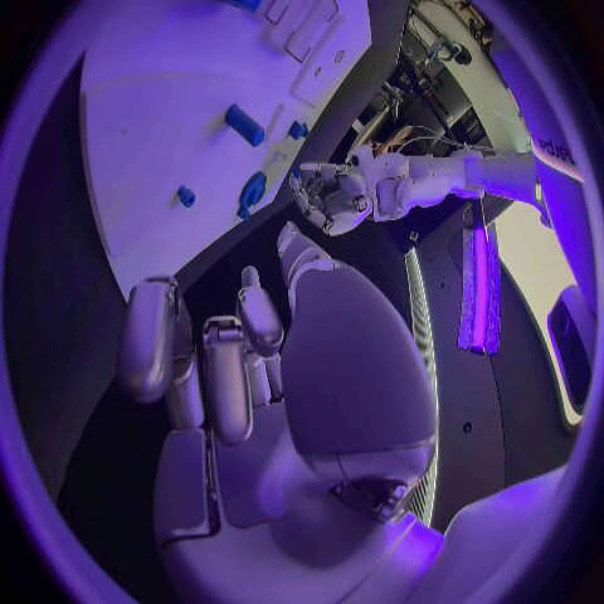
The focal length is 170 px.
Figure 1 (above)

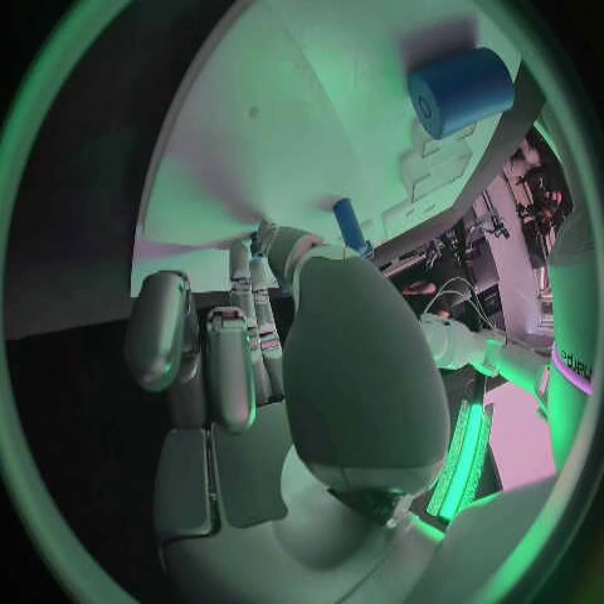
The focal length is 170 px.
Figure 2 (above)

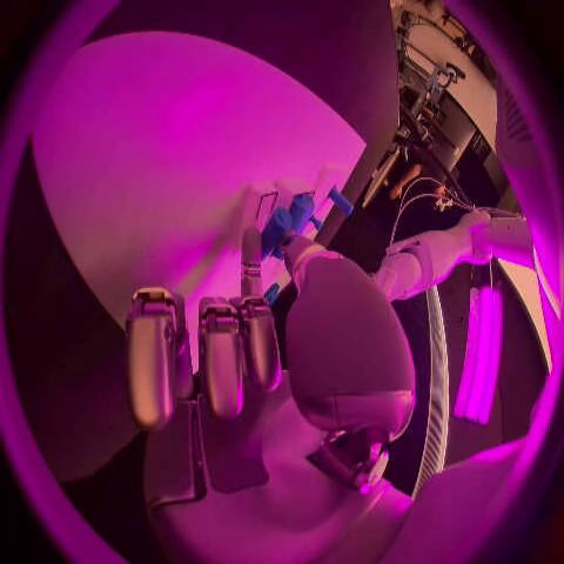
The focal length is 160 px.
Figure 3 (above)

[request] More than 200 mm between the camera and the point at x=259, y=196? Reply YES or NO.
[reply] NO.
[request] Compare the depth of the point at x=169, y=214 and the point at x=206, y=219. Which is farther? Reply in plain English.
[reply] I think the point at x=206, y=219.
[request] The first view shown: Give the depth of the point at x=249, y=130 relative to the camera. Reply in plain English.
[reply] About 111 mm from the camera.
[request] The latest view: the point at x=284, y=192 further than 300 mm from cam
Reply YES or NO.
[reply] NO.
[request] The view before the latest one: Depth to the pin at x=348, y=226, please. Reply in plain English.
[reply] Maybe 121 mm.
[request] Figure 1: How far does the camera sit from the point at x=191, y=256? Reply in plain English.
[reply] Maybe 245 mm.
